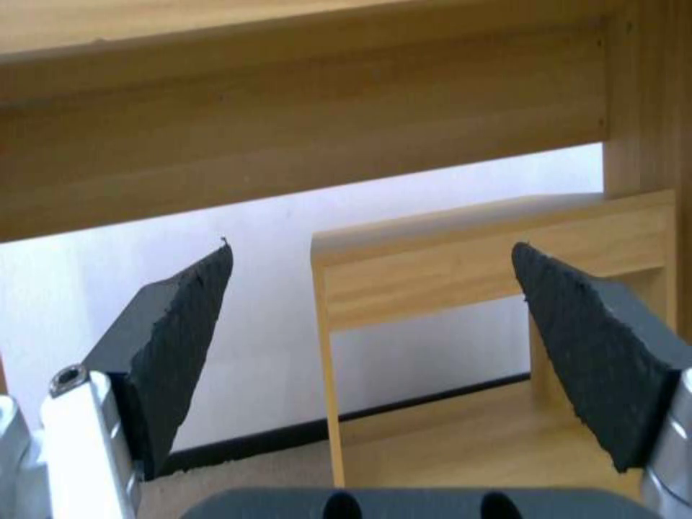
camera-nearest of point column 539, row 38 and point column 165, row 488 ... Point column 539, row 38.
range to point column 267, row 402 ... 103.1 cm.
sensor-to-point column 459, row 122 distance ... 71.4 cm.
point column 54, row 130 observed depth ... 64.7 cm.
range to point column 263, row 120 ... 67.9 cm.
